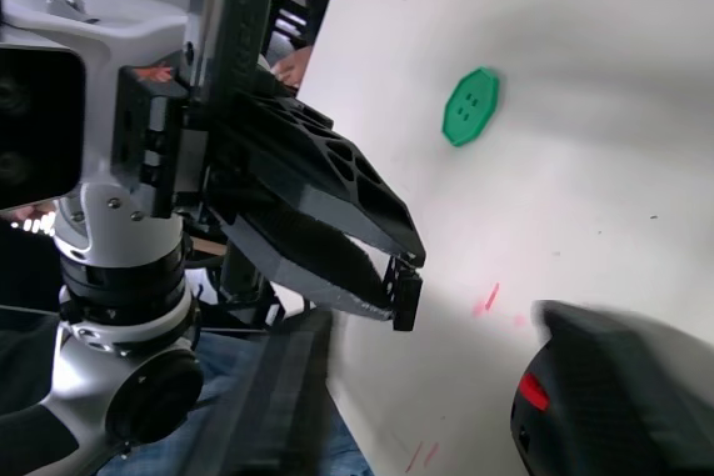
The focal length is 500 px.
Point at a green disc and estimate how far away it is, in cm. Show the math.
Pixel: (467, 106)
Edges: (449, 142), (493, 69)
Span in pixels = √((493 - 449)² + (142 - 69)²) = 85 px
Real span ≈ 4.6 cm
Distance = focal length · real span / span in pixels = 500 · 4.6 / 85 = 27.1 cm
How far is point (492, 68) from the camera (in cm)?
28.3
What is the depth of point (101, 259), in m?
0.232
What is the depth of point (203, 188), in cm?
14.5
